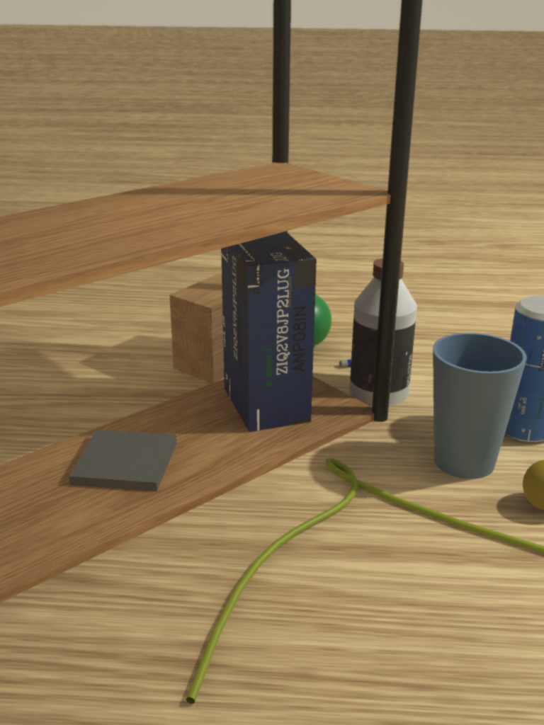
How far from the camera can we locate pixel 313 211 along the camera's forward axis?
66.5cm

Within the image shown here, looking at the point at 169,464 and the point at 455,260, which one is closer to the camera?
the point at 169,464

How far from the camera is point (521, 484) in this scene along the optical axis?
2.360 feet

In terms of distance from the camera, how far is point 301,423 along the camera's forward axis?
2.602ft

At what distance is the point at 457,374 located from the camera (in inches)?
26.57

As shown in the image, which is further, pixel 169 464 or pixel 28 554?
pixel 169 464

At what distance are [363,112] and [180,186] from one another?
5.734ft

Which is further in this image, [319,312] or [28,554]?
[319,312]

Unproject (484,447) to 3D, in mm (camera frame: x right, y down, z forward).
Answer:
(184, 74, 707)

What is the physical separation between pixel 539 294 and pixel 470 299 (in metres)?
0.102

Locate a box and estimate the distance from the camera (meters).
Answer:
[268,330], 0.736 meters

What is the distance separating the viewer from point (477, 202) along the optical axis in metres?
1.517

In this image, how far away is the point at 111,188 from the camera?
1.588 metres

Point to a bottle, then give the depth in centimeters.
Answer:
(369, 340), 81.3 centimeters

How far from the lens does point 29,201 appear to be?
1505 mm

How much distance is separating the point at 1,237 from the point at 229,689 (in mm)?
356

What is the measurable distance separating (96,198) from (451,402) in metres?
0.349

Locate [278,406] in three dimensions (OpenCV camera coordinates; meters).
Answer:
(0.006, 0.042, 0.776)

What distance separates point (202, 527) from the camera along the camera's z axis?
66.3 centimetres
